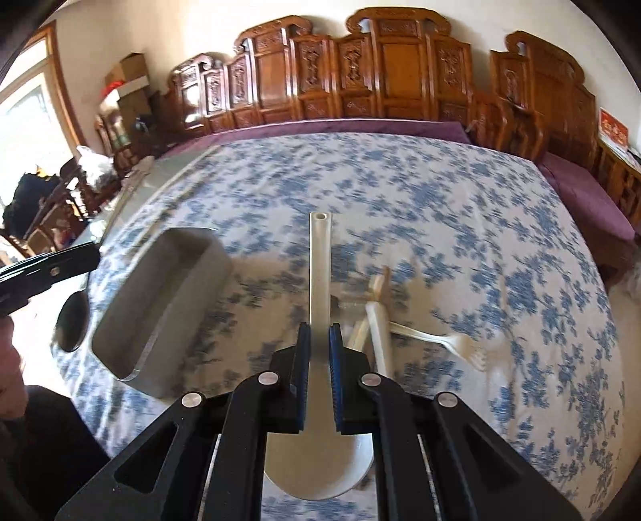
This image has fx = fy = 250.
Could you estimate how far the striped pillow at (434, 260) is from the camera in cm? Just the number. No striped pillow in view.
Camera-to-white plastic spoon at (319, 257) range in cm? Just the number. 13.8
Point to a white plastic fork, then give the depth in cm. (457, 341), 18.6 cm
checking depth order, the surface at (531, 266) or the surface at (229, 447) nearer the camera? surface at (229, 447)
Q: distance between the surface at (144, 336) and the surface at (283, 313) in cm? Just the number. 19.6
